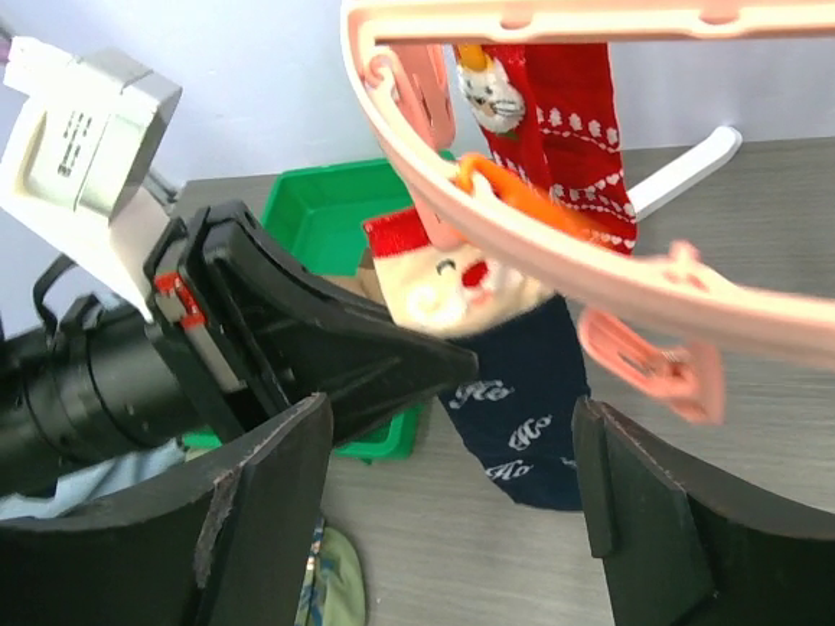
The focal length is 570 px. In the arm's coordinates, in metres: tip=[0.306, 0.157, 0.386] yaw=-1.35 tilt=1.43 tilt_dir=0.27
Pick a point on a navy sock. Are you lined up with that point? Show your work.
Navy sock: pixel (527, 417)
Spot straight below the gripper: (599, 599)
Gap right in the picture ≈ -0.008 m
Gap up in the picture ≈ 0.061 m
Picture right, in the arm's axes = (cos(yaw), sin(yaw)) = (cos(-1.35), sin(-1.35)) = (0.219, -0.976)
Picture up, in the arm's axes = (-sin(yaw), cos(yaw)) = (0.976, 0.219)
Move = gap right · picture right + gap up · picture up = -0.008 · (0.219, -0.976) + 0.061 · (0.976, 0.219) = (0.058, 0.021) m
New position = tip + move = (0.306, 0.157) + (0.058, 0.021) = (0.364, 0.178) m
Length of the move = √(0.058² + 0.021²) = 0.062 m
Lined up (within 0.02 m)? 0.062 ≥ 0.02, so no
